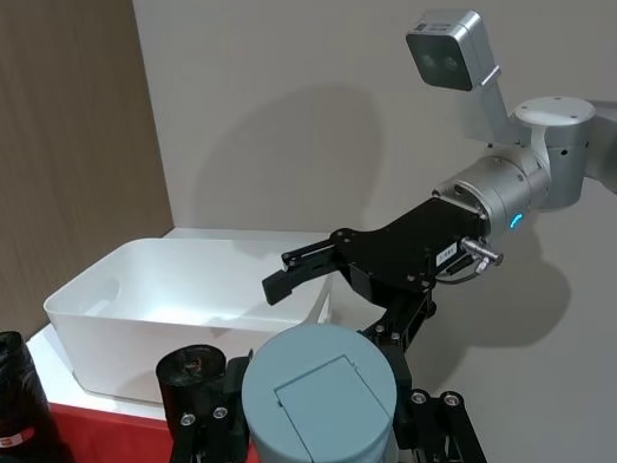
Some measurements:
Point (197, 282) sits 65.5cm from the camera.
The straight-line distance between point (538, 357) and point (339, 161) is 56.7cm.
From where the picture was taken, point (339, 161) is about 85.7cm away.
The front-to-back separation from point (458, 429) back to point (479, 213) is 18.1cm.
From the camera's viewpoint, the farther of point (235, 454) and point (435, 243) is point (435, 243).
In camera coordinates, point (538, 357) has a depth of 95.0cm.
